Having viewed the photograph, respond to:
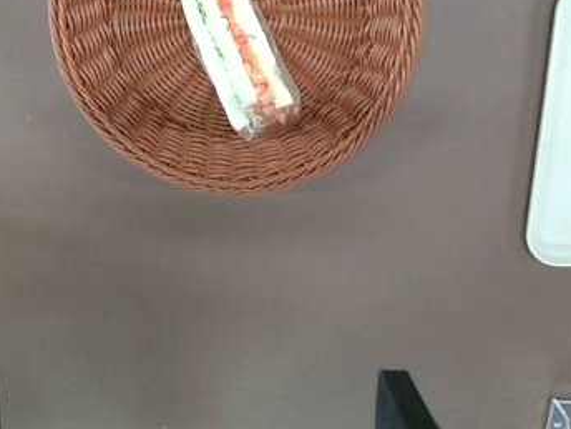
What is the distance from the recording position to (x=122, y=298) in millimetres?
641

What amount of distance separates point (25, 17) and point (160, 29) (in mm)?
121

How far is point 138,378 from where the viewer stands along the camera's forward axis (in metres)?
0.675

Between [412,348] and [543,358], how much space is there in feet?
0.431

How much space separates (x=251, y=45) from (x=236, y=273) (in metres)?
0.247

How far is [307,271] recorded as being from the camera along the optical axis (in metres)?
0.634

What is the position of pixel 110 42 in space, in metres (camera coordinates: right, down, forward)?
(-0.152, -0.149, 0.540)

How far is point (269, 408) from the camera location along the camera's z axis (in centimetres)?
69.1

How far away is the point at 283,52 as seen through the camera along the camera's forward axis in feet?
1.795

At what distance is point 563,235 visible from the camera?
2.038 ft

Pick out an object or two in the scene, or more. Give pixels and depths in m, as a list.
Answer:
- sandwich (238, 50): 0.465 m
- bench (203, 298): 0.642 m

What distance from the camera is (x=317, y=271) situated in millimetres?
634

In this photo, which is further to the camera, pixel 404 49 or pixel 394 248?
pixel 394 248

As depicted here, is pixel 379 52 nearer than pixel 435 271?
Yes

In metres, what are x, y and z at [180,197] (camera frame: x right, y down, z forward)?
(-0.100, -0.017, 0.603)

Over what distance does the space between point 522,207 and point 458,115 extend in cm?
10.9

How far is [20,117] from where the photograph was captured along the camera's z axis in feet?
1.876

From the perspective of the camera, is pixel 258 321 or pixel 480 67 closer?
pixel 480 67
